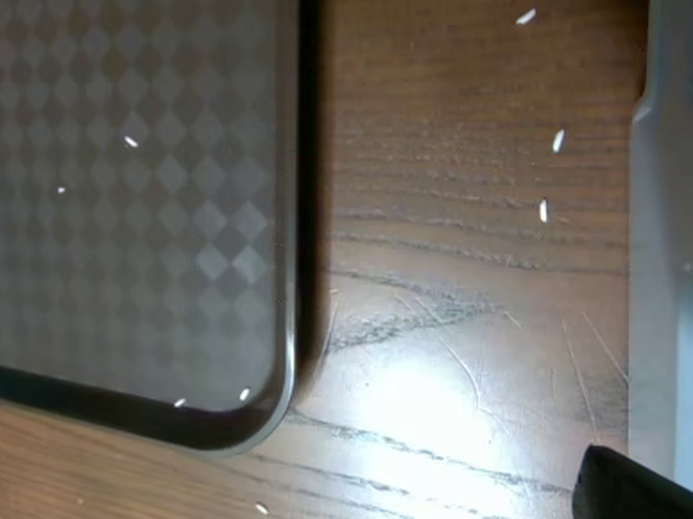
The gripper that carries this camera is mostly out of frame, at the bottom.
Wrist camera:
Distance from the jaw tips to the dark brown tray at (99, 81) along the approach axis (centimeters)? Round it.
18 cm.

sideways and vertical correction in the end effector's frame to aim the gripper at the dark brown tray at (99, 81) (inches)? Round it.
Left by 3 in and up by 2 in.

